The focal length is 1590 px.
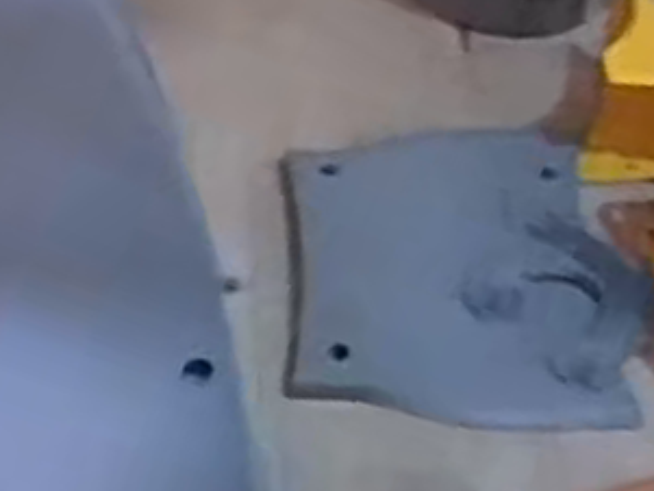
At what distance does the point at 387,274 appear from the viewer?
1252 millimetres

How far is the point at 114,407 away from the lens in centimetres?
58.1

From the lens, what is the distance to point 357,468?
1157mm

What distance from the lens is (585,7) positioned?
1.45 meters

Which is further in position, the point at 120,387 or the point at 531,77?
the point at 531,77

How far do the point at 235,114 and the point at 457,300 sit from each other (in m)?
0.30

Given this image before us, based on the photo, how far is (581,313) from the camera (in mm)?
1226

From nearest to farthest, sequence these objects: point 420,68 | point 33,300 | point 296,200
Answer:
point 33,300 < point 296,200 < point 420,68

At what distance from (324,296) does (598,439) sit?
23.5 centimetres

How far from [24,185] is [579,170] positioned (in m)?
0.92

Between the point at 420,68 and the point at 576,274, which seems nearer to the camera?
the point at 576,274

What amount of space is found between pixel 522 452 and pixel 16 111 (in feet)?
2.49

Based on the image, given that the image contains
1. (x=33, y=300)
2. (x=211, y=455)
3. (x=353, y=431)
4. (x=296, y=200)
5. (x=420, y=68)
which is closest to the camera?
(x=33, y=300)

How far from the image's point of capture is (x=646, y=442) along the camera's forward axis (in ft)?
3.85

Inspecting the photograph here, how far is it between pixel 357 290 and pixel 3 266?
2.396 ft

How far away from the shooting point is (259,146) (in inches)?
55.70

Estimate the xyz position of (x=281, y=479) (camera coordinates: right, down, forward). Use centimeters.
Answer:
(-3.3, 17.0, 115.7)

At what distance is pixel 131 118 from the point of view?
50.4 centimetres

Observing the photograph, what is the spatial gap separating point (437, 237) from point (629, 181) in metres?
0.20

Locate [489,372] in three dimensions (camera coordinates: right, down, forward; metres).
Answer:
(0.123, 0.096, 1.196)

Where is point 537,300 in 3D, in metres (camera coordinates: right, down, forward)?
(0.164, 0.043, 1.235)

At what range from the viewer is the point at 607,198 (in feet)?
4.45

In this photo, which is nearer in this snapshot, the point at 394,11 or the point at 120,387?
the point at 120,387
